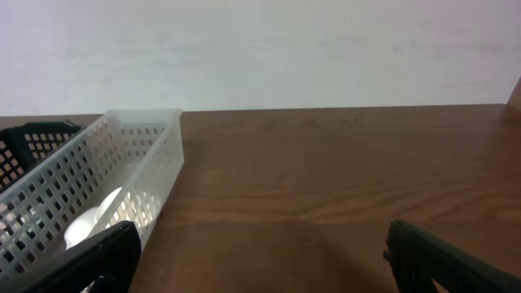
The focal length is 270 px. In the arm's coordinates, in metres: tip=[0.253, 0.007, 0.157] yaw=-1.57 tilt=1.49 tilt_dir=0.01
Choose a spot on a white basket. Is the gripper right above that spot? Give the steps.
White basket: at (159, 155)
Going straight down, the gripper lands: below the picture
Gap right in the picture ≈ -0.133 m
Gap up in the picture ≈ 0.217 m
Picture right, in the arm's axes = (cos(yaw), sin(yaw)) = (cos(-1.57), sin(-1.57)) = (0.001, -1.000)
Picture up, in the arm's axes = (-sin(yaw), cos(yaw)) = (1.000, 0.001)
Move = gap right × picture right + gap up × picture up = -0.133 × (0.001, -1.000) + 0.217 × (1.000, 0.001) = (0.217, 0.133) m
New position = tip + move = (0.253, 0.007) + (0.217, 0.133) = (0.470, 0.140) m
Length of the move = √(0.217² + 0.133²) = 0.255 m
Lined up (within 0.02 m)? 0.255 ≥ 0.02, so no
